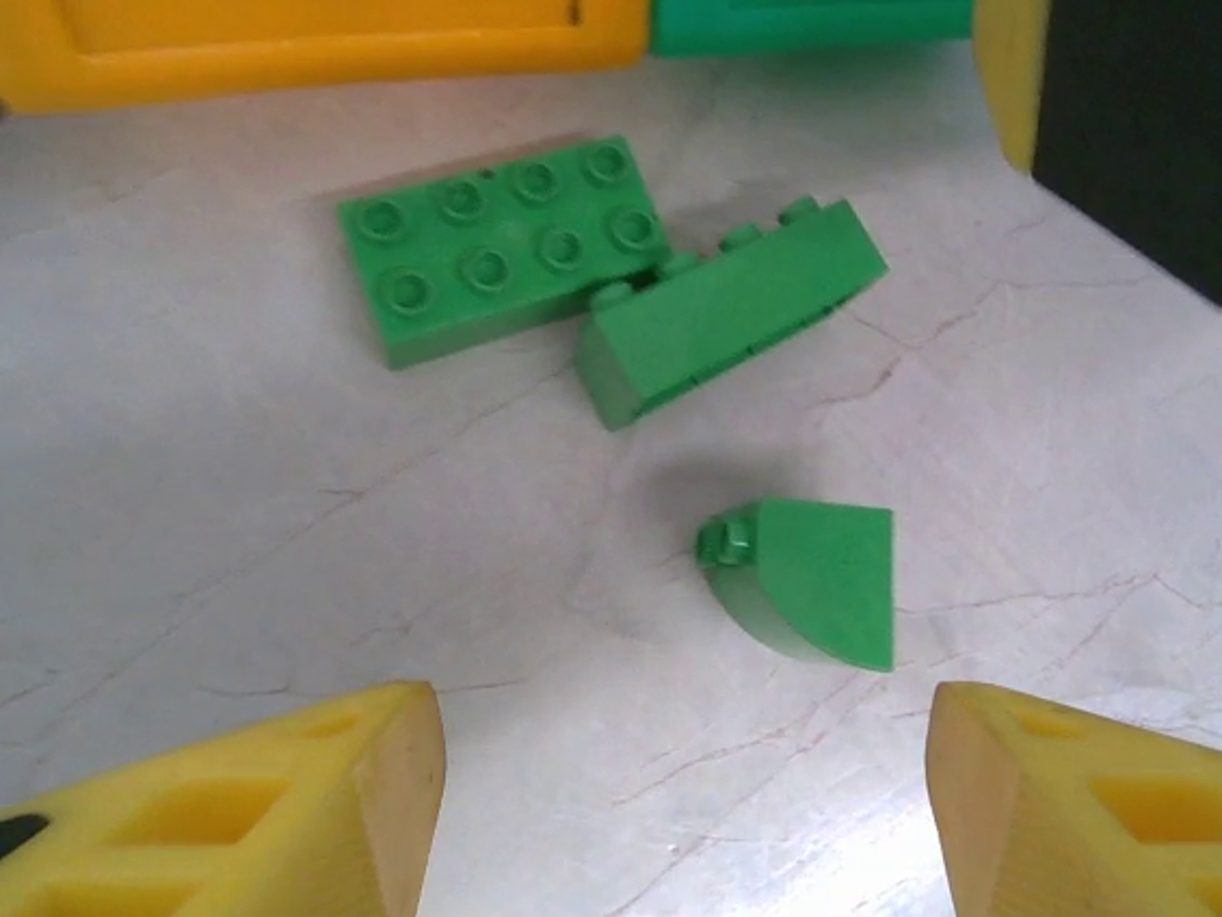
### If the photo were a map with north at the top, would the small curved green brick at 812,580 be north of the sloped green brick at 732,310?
no

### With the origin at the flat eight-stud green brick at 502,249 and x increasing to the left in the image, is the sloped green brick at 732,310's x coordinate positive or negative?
negative

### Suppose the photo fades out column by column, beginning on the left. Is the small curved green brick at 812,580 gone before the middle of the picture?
no

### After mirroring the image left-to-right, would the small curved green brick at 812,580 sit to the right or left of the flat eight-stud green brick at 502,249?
left

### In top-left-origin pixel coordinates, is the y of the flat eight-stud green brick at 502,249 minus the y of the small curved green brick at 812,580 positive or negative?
negative

